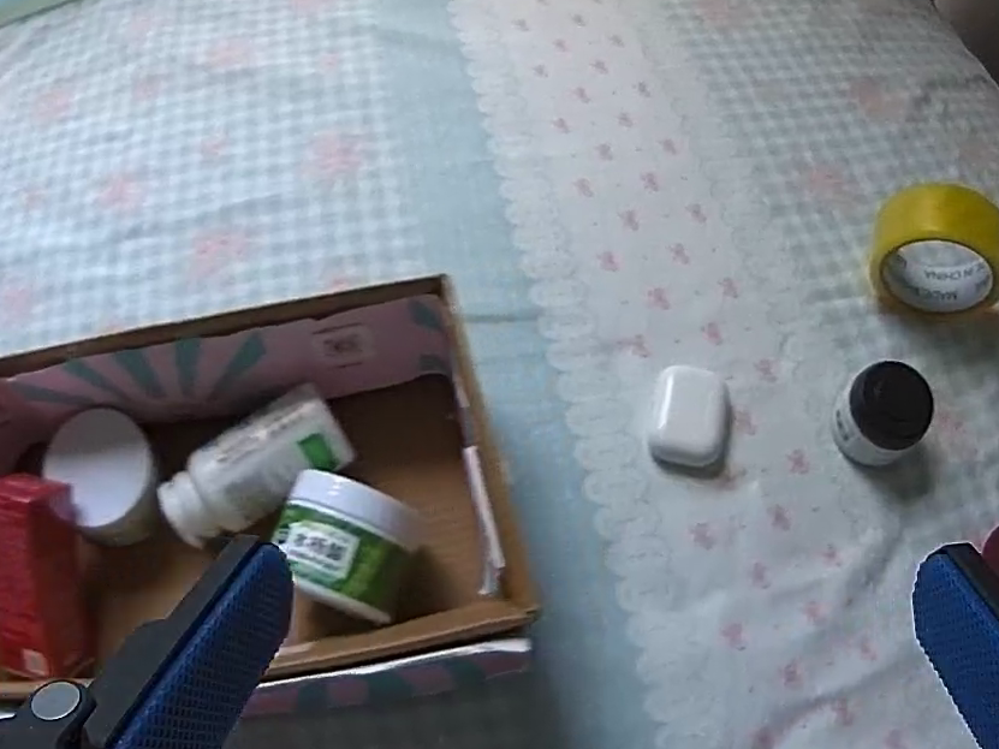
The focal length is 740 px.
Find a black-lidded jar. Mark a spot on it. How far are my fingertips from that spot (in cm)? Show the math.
Where the fingertips would meet: at (606, 529), depth ~ 13.1 cm
Black-lidded jar: at (882, 416), depth ~ 39.3 cm
Forward = object depth - fingertip depth = 39.3 - 13.1 = 26.2 cm
Right of the fingertips ~ 15.4 cm
Down from the fingertips ~ 1.0 cm
Distance = sqrt(forward**2 + right**2 + down**2) = sqrt(26.2**2 + 15.4**2 + 1.0**2) = 30.4 cm
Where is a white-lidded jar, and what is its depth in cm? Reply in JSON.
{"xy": [349, 541], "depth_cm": 30.4}
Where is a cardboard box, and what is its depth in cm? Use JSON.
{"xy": [388, 362], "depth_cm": 38.3}
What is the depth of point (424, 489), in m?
0.384
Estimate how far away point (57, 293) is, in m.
0.402
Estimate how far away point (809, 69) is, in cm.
58.2
